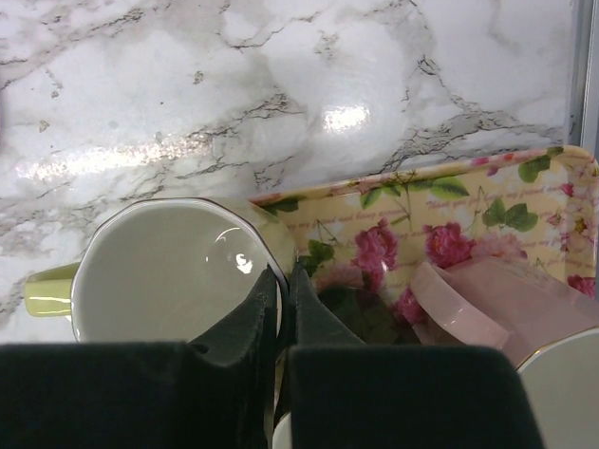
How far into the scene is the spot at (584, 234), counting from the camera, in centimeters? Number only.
23.7
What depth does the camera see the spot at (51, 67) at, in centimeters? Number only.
22.2
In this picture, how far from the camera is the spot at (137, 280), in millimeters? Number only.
162
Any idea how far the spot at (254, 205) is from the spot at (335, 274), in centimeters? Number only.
7.5
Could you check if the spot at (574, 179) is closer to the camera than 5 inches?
No
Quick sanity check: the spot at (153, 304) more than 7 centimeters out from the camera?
Yes
